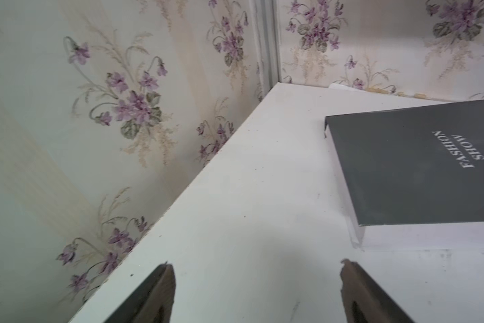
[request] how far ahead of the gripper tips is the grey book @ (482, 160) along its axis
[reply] 5.3 in.
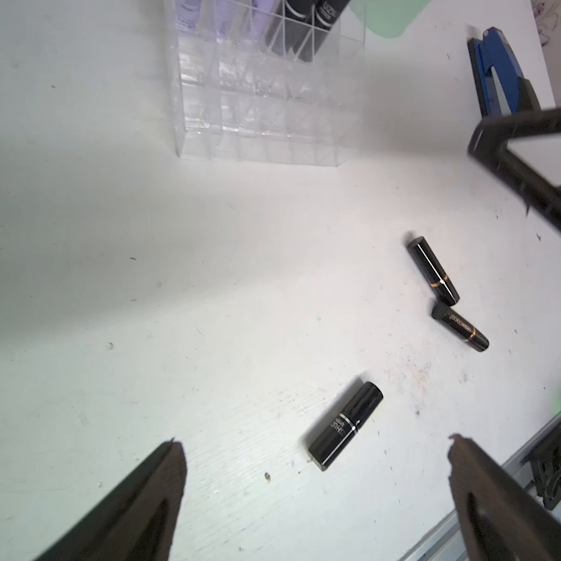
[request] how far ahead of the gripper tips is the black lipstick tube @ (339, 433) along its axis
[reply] 4.3 in.
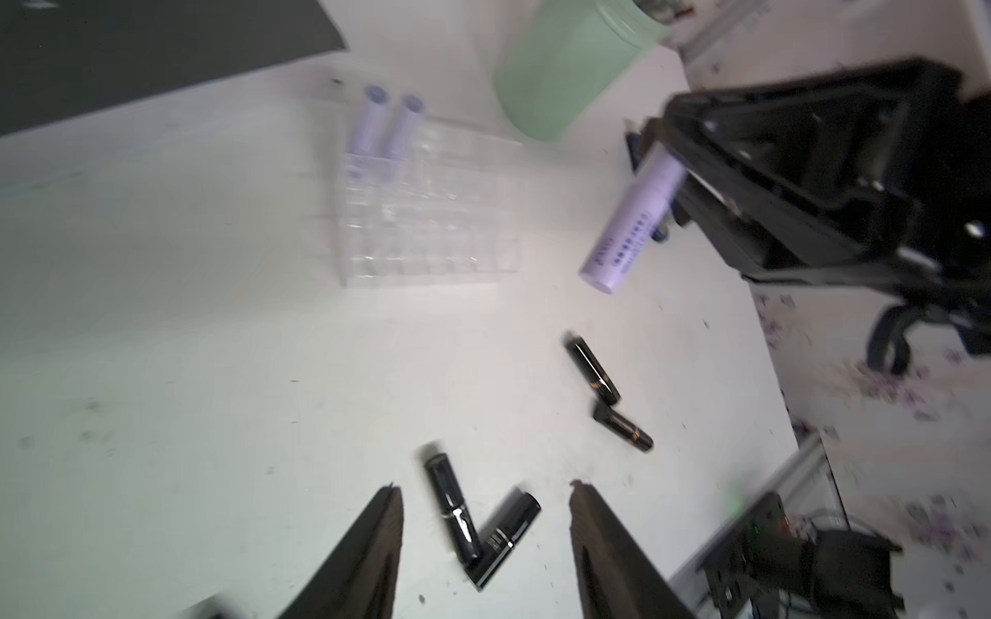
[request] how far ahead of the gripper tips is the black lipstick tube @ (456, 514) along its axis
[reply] 4.2 in.
